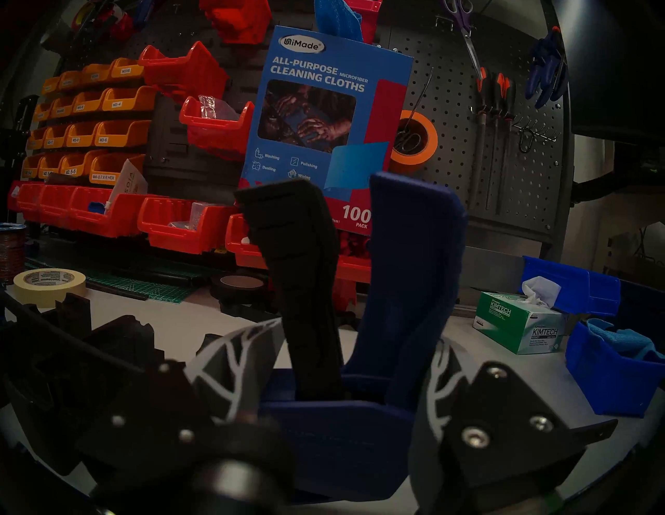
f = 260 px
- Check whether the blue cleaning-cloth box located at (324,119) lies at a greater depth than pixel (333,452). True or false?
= True
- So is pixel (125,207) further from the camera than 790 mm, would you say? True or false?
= False
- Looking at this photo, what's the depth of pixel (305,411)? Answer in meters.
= 0.094
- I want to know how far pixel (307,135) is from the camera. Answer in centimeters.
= 30.0
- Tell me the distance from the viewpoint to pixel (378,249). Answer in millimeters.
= 85
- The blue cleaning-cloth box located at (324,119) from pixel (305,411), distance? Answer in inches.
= 12.0
